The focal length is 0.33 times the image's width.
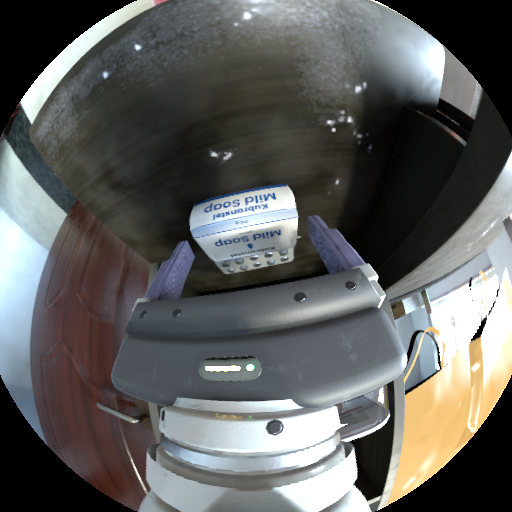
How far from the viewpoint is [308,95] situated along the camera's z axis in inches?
2.83

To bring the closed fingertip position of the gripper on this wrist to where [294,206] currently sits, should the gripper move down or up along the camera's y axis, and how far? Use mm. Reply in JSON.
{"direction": "up", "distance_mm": 21}

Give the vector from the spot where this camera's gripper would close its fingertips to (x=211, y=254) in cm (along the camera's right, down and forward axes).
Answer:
(-3.7, 1.5, 1.5)

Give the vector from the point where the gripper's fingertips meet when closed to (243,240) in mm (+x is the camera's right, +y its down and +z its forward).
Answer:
(-3, 3, 1)

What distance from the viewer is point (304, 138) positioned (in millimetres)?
102

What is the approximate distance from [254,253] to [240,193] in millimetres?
63

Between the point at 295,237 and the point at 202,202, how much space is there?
0.304ft

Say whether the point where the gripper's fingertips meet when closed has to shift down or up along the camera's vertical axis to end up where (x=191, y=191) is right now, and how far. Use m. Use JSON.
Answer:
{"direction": "up", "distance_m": 0.040}

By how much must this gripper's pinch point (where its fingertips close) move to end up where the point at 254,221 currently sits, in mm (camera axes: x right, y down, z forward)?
(7, -10, -20)

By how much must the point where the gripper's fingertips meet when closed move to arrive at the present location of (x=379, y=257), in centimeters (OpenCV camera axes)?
(16.4, 1.9, 2.4)

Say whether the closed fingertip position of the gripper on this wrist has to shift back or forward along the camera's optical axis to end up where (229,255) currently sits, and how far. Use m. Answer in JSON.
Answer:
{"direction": "forward", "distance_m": 0.020}

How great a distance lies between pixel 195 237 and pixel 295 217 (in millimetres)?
86

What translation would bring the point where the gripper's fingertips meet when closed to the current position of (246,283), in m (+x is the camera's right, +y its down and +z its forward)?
(-0.011, 0.072, 0.188)

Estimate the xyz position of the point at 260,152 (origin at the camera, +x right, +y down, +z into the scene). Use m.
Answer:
(0.003, -0.078, 0.112)

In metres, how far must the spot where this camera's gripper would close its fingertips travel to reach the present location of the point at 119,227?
0.152

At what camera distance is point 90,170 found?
8.4 cm

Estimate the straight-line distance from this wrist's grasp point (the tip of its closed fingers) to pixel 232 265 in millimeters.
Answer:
120

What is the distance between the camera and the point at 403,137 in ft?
0.267

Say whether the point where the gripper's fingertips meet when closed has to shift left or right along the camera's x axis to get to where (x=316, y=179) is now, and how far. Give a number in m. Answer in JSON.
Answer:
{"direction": "right", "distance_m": 0.063}

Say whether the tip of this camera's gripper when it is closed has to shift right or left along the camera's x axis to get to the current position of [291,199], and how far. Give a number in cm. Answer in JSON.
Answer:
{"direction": "right", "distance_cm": 3.6}
